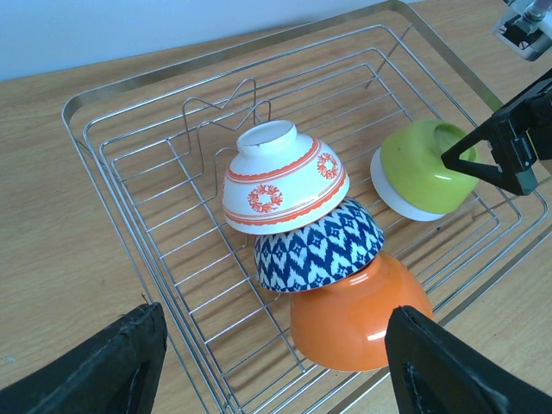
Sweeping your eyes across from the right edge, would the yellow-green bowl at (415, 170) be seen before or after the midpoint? before
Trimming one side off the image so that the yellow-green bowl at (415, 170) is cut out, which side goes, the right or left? right
